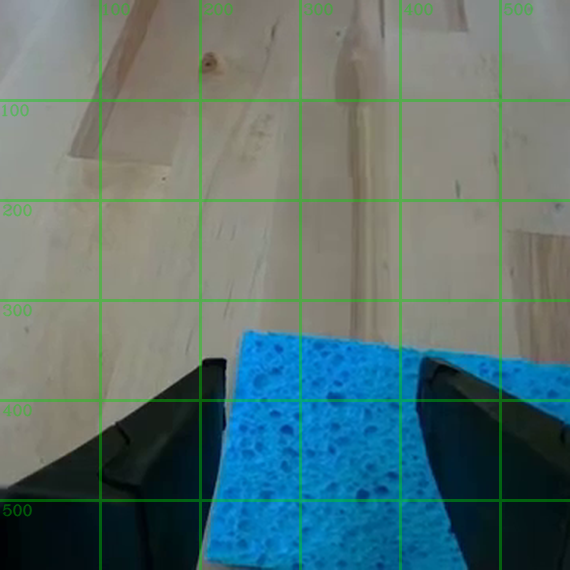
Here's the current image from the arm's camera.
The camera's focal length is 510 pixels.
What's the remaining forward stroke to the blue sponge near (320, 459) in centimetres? 1.6
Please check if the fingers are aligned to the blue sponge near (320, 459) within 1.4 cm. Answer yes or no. no
